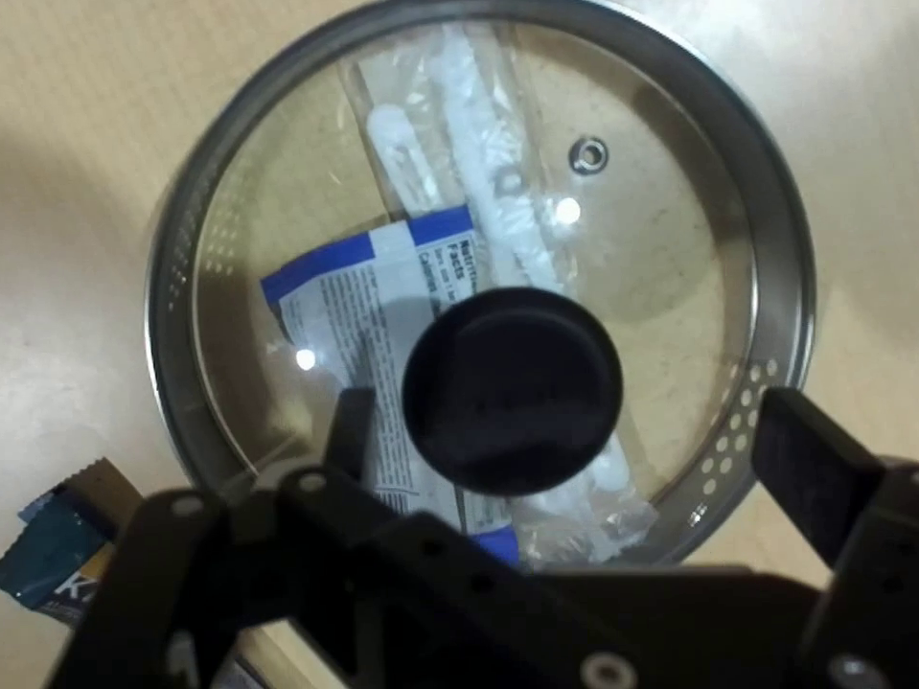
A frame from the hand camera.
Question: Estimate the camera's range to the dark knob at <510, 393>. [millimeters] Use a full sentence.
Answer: The dark knob at <510, 393> sits 169 millimeters from the camera.

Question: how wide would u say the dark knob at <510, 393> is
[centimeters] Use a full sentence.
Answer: The true width of the dark knob at <510, 393> is 5.4 centimeters.

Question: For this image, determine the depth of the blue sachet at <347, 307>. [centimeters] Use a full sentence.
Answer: The distance from the camera to the blue sachet at <347, 307> is 22.4 centimeters.

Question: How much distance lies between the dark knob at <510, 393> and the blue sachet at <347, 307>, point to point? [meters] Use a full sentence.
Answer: The blue sachet at <347, 307> lies at a distance from the dark knob at <510, 393> of about 0.075 meters.

